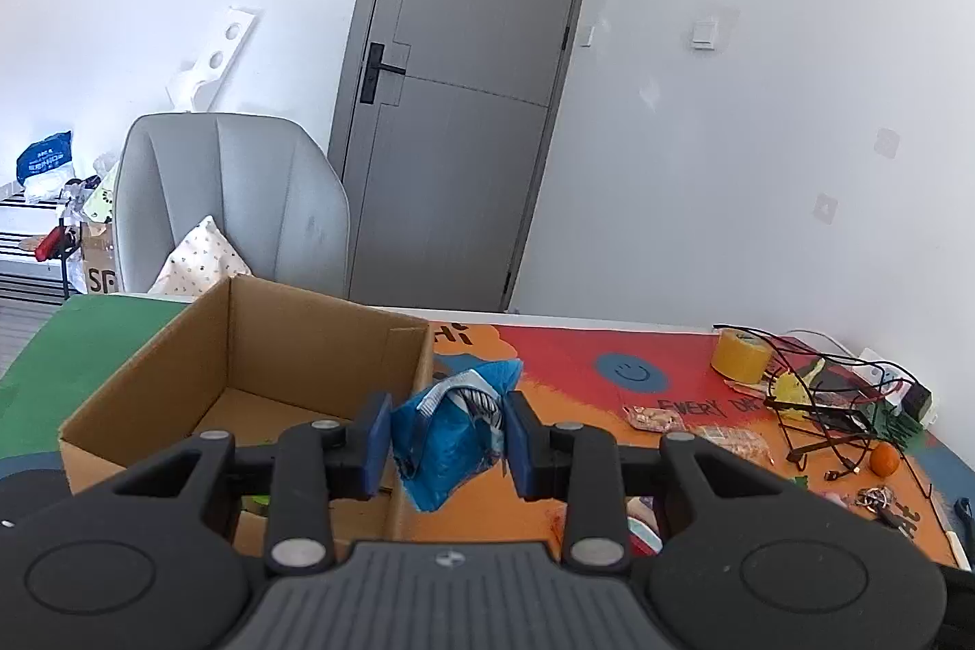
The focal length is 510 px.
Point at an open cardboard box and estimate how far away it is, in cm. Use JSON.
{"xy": [263, 372], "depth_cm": 36.0}
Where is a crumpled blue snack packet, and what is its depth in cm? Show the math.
Pixel: (454, 432)
Edge pixels: (433, 384), (489, 467)
Size in the image = √((489 - 433)² + (467 - 384)²) = 100 px
True size ≈ 2.8 cm
Depth = focal length × true size / size in the image = 510 × 2.8 / 100 = 14.3 cm
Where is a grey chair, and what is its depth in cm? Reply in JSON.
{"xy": [228, 208], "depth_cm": 86.7}
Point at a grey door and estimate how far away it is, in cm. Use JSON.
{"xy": [467, 98], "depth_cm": 186.6}
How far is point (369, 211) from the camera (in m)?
1.939
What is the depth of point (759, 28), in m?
0.955
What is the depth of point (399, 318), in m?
0.343
